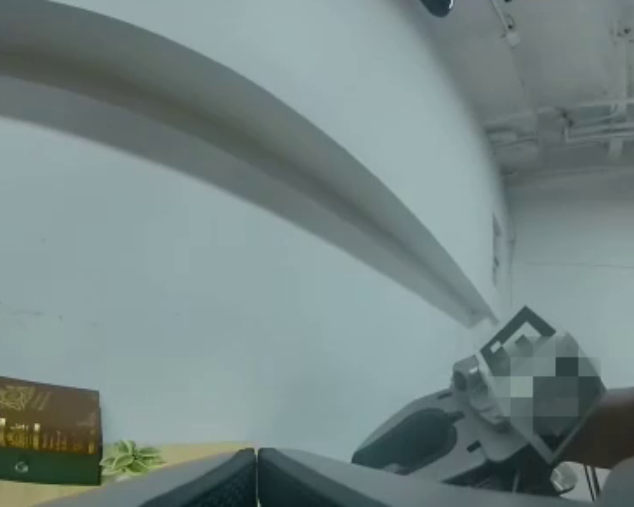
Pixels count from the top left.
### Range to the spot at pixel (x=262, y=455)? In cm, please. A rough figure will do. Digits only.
8

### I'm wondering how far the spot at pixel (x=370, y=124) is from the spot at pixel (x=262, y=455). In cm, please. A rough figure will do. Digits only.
83

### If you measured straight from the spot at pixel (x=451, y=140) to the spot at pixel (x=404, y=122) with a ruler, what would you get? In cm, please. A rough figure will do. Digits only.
60

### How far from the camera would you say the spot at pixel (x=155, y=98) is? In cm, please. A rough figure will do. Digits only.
50

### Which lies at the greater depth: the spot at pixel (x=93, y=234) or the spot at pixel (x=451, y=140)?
spot at pixel (x=451, y=140)

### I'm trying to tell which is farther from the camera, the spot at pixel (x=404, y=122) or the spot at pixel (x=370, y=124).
spot at pixel (x=404, y=122)

